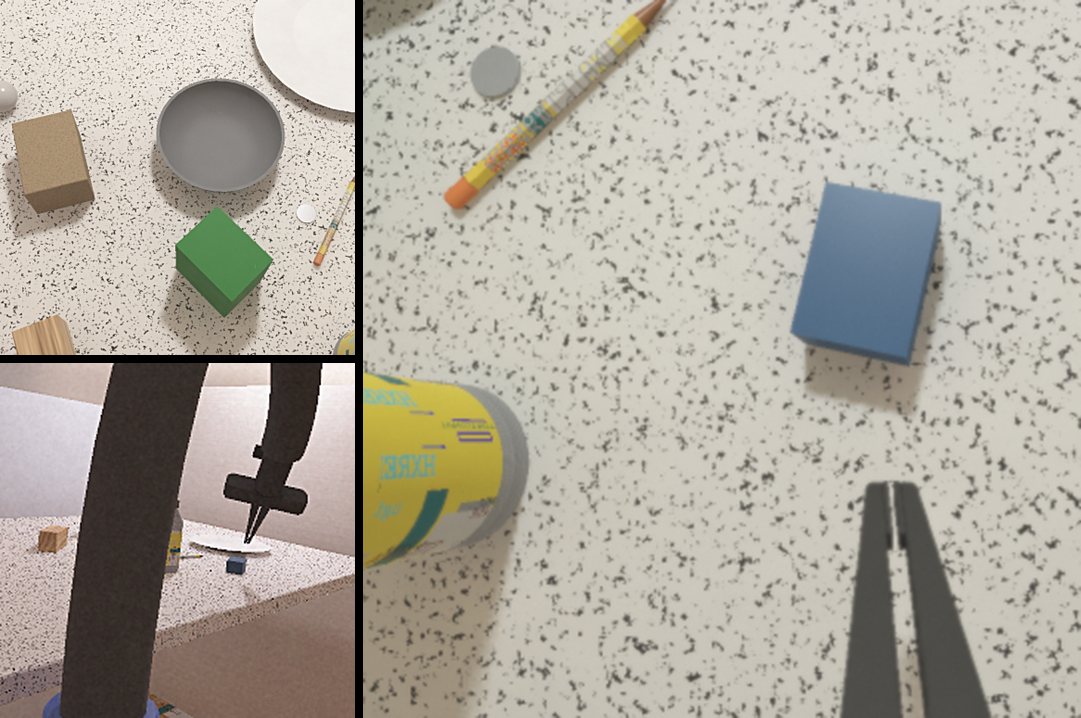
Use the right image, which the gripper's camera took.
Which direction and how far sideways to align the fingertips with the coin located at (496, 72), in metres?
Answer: 0.130m to the left
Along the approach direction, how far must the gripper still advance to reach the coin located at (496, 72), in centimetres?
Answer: roughly 15.2cm
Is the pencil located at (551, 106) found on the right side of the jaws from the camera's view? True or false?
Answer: false
